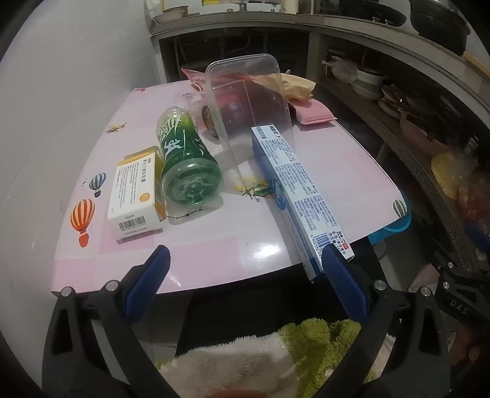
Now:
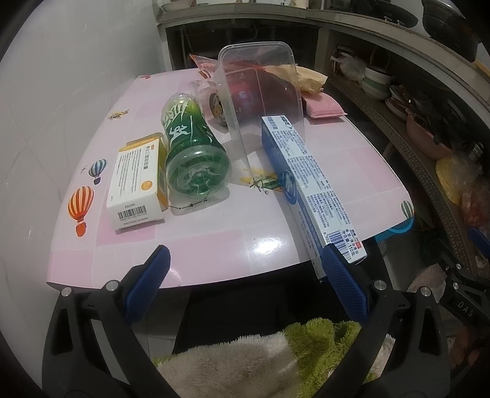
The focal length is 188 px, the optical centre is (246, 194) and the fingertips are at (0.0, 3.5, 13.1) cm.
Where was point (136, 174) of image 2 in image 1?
[134, 186]
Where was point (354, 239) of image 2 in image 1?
[341, 240]
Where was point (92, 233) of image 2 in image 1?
[95, 243]
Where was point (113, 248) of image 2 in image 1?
[114, 256]
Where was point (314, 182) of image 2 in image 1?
[301, 188]
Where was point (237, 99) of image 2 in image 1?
[228, 111]
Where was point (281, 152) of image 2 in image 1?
[269, 161]
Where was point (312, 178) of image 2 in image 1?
[299, 184]
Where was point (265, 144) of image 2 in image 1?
[255, 153]
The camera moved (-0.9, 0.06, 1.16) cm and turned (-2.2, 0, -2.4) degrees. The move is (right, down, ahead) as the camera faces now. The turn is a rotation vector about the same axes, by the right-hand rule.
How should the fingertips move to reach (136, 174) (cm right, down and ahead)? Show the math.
Same point in image 1: (134, 186)
Lens distortion: too large to triangulate
Depth by eye ~ 20.6 cm
Right of the camera ~ -13.8 cm
Down from the camera ~ -2.6 cm
From the fingertips = (right, down, depth) - fingertips = (-13.8, -2.6, 20.6) - (0.0, 3.5, 13.1) = (-13.8, -6.1, 7.5) cm
Between the fingers? no
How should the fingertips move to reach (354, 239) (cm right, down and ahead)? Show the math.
Same point in image 1: (341, 240)
Lens distortion: too large to triangulate
Depth by eye ~ 13.7 cm
Right of the camera ~ 9.2 cm
Down from the camera ~ 3.8 cm
From the fingertips = (right, down, depth) - fingertips = (9.2, 3.8, 13.7) - (0.0, 3.5, 13.1) = (9.2, 0.3, 0.6) cm
Between the fingers? no
